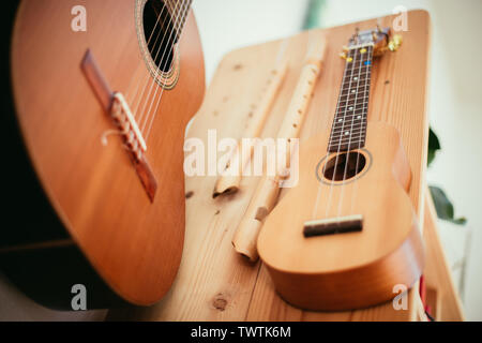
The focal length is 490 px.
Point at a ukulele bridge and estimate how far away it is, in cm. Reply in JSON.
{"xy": [333, 225], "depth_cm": 53.0}
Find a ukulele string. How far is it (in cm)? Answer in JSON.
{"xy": [351, 132], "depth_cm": 63.0}
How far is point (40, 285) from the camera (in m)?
0.55
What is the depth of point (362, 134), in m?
0.62
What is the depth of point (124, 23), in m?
0.60
